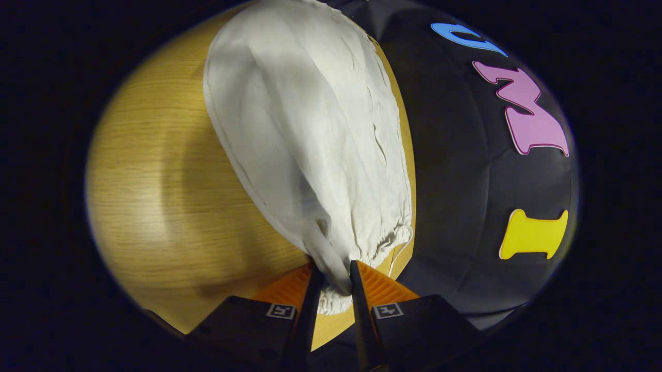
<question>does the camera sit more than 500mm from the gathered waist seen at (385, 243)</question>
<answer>No.</answer>
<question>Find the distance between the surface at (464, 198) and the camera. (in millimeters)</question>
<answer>~391mm.</answer>
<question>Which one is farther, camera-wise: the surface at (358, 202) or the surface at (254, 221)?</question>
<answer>The surface at (358, 202).</answer>
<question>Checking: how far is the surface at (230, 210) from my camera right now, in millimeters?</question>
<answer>~83mm.</answer>
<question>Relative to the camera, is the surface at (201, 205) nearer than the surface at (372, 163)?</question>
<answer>Yes.</answer>
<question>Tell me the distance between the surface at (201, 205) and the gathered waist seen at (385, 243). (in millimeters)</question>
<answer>~211mm.</answer>
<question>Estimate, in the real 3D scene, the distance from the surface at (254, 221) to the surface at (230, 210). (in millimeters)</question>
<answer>~17mm.</answer>
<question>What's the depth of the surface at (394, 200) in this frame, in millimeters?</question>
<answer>~260mm.</answer>
